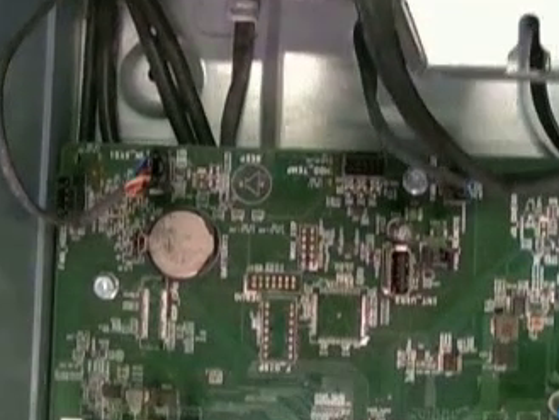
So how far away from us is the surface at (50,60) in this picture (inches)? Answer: 8.1 in
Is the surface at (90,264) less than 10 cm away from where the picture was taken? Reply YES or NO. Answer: NO
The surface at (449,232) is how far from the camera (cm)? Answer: 20.7 cm
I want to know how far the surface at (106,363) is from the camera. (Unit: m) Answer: 0.211 m
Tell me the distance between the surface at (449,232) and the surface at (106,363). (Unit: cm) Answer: 11.3 cm
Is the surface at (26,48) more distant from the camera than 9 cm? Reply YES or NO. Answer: YES
